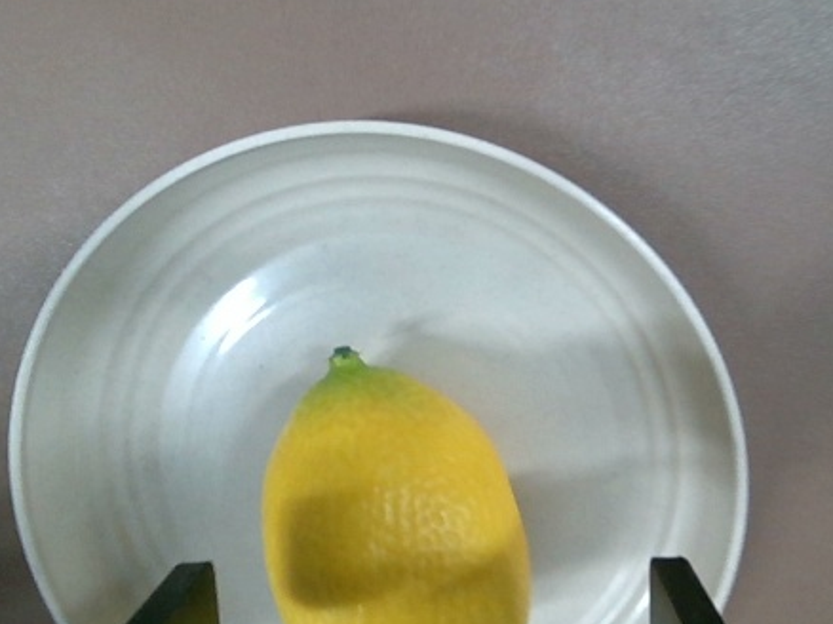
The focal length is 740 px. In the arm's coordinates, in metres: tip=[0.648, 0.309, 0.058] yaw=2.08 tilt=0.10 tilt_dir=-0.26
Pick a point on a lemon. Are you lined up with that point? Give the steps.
Lemon: at (396, 554)
Spot straight below the gripper: (435, 569)
Error right in the image ≈ -0.007 m
Error up in the image ≈ 0.006 m
Image right, in the arm's axes = (cos(yaw), sin(yaw)) = (cos(2.08), sin(2.08)) = (-0.487, 0.873)
Image up, in the arm's axes = (-sin(yaw), cos(yaw)) = (-0.873, -0.487)
Move = error right × image right + error up × image up = -0.007 × (-0.487, 0.873) + 0.006 × (-0.873, -0.487) = (-0.002, -0.009) m
Target = tip + move = (0.648, 0.309) + (-0.002, -0.009) = (0.646, 0.300) m
Length of the move = √((-0.002)² + (-0.009)²) = 0.009 m
Lined up (within 0.02 m)? 0.009 < 0.02, so yes
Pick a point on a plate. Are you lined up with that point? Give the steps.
Plate: at (417, 246)
Spot straight below the gripper: (435, 569)
Error right in the image ≈ -0.009 m
Error up in the image ≈ 0.066 m
Image right, in the arm's axes = (cos(yaw), sin(yaw)) = (cos(2.08), sin(2.08)) = (-0.487, 0.873)
Image up, in the arm's axes = (-sin(yaw), cos(yaw)) = (-0.873, -0.487)
Move = error right × image right + error up × image up = -0.009 × (-0.487, 0.873) + 0.066 × (-0.873, -0.487) = (-0.053, -0.040) m
Target = tip + move = (0.648, 0.309) + (-0.053, -0.040) = (0.595, 0.269) m
Length of the move = √((-0.053)² + (-0.040)²) = 0.066 m
Lined up (within 0.02 m)? 0.066 ≥ 0.02, so no
